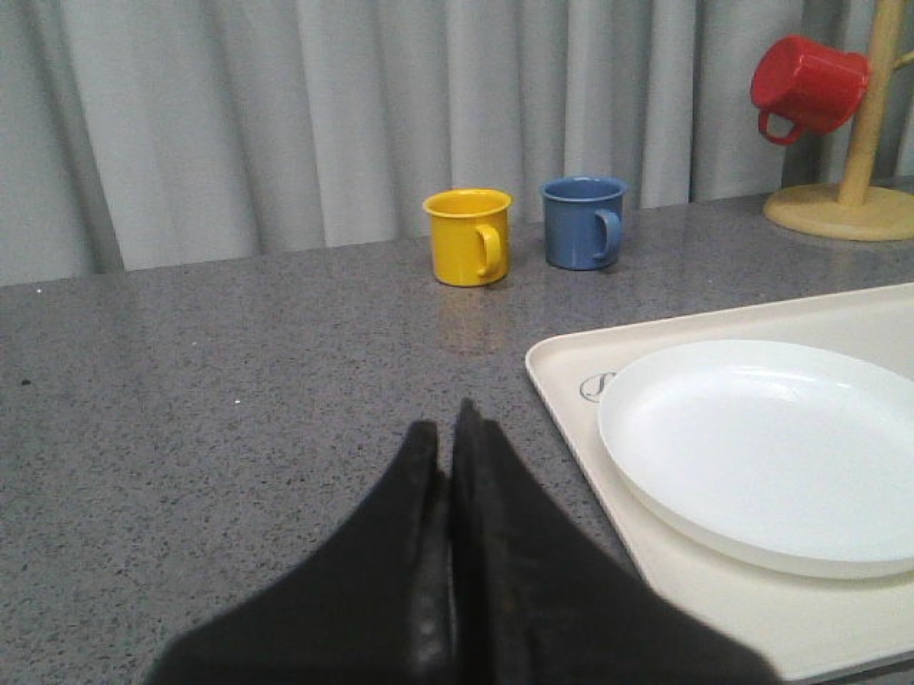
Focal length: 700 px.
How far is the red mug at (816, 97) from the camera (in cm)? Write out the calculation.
Real size ≈ 9.4 cm
Edges: (753, 78), (855, 110)
Apparent size = √((855 - 753)² + (110 - 78)²) = 107 px
Depth = focal length × real size / apparent size = 700 × 9.4 / 107 = 61.5 cm
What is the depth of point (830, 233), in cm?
66.4
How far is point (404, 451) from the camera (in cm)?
10.9
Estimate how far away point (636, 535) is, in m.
0.330
